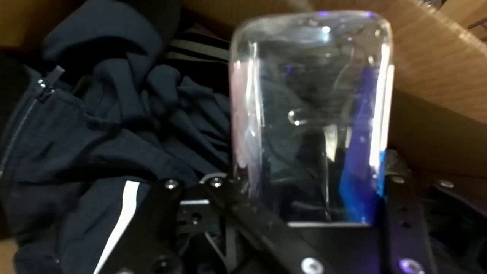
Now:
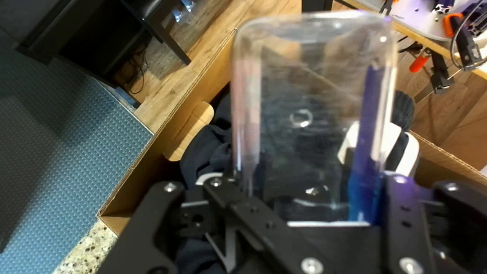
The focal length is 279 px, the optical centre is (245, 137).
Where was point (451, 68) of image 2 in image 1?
out of view
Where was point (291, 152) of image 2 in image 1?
moved
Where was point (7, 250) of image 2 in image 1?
out of view
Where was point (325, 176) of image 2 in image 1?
moved
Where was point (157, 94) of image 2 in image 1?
hidden
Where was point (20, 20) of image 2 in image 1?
out of view
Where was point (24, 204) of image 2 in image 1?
out of view
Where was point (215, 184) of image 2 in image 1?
on the gripper
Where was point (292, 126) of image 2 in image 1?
moved
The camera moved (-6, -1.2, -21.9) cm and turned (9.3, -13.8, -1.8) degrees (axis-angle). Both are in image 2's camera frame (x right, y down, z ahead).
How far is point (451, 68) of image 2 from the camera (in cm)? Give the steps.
In image 1: out of view, so can't triangulate
Depth ≈ 54.1 cm
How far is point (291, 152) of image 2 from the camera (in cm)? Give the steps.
In image 1: it moved, so can't triangulate
Depth ≈ 14.8 cm
